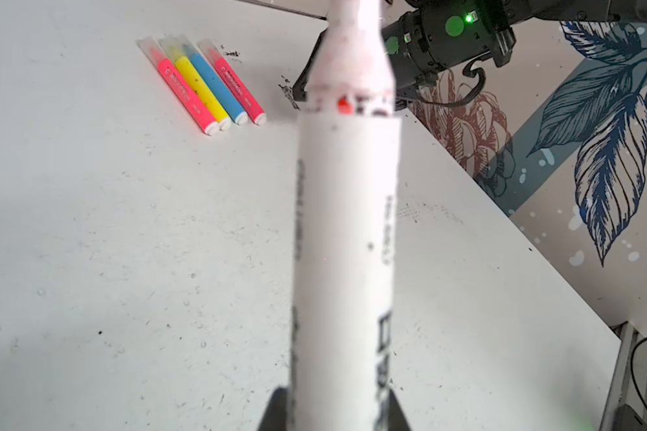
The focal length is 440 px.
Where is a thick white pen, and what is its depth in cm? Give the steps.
Location: (347, 123)
Edge pixels: (295, 240), (393, 244)
Size in pixels = sqrt((393 - 295)^2 + (244 - 240)^2) = 98 px
Actual size ≈ 1.4 cm
Depth = focal length * actual size / size in pixels = 440 * 1.4 / 98 = 6.3 cm
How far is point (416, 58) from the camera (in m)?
0.382
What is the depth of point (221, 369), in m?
0.277
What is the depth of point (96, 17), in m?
0.465
